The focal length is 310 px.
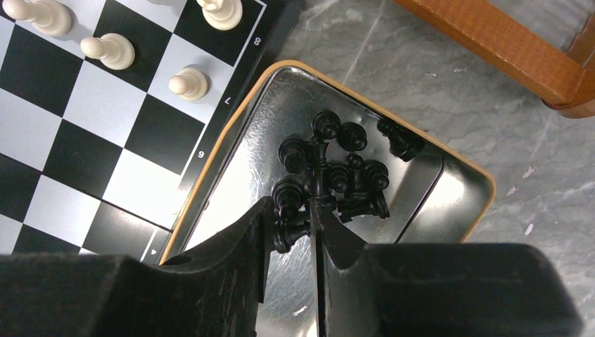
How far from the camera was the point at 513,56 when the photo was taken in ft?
0.471

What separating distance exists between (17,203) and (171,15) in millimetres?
130

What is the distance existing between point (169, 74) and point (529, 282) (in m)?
0.156

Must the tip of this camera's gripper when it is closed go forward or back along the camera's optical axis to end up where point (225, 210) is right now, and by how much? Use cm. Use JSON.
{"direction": "forward", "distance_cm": 3.3}

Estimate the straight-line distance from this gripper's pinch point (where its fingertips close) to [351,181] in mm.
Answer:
39

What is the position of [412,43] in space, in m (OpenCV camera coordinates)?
(0.060, -0.067, 0.164)

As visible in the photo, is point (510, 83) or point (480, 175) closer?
point (480, 175)

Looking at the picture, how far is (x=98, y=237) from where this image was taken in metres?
0.168

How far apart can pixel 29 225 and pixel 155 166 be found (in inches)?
3.09

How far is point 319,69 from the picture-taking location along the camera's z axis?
0.166 meters

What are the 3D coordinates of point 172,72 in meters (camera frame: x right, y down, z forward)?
(-0.063, -0.046, 0.147)

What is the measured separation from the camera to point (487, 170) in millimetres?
186

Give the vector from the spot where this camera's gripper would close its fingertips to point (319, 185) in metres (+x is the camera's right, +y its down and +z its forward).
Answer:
(0.015, -0.009, 0.015)

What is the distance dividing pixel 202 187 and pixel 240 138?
0.111 ft

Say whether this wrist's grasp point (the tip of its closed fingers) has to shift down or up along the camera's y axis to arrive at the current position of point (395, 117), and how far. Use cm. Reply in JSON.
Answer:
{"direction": "up", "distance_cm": 3.9}

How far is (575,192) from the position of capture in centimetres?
19.3

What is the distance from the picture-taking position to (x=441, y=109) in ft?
0.573

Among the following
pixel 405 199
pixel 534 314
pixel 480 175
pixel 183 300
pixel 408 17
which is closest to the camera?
pixel 534 314

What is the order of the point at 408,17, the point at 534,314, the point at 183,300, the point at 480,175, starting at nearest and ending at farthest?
1. the point at 534,314
2. the point at 183,300
3. the point at 480,175
4. the point at 408,17

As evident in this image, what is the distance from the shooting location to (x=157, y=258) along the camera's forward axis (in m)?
0.173

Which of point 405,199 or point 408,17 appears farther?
point 405,199

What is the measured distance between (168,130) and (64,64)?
5.5 centimetres

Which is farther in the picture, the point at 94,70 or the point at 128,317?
the point at 94,70

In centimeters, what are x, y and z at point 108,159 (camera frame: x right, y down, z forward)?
(-10.1, -0.4, 15.7)

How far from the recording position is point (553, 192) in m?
0.192

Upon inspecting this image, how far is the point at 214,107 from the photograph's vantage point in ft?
0.500
